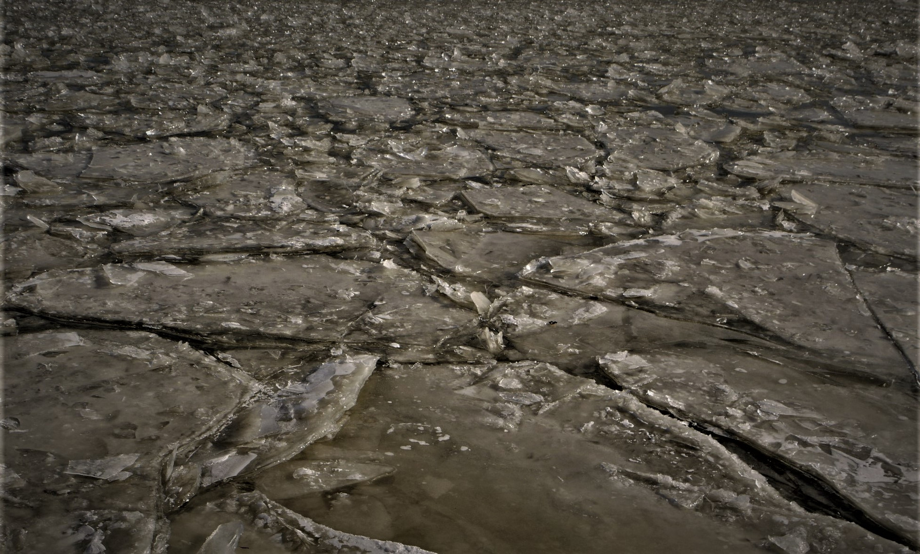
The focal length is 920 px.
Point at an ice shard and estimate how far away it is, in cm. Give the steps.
Location: (737, 290)
Edges: (530, 265), (897, 351)
Apparent size = √((897 - 530)² + (351 - 265)²) = 377 px
Actual size ≈ 140.0 cm
Distance = focal length · actual size / apparent size = 920 · 140.0 / 377 = 341.6 cm
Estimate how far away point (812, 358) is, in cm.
298.5
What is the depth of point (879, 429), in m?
2.69
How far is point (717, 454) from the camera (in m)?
2.59
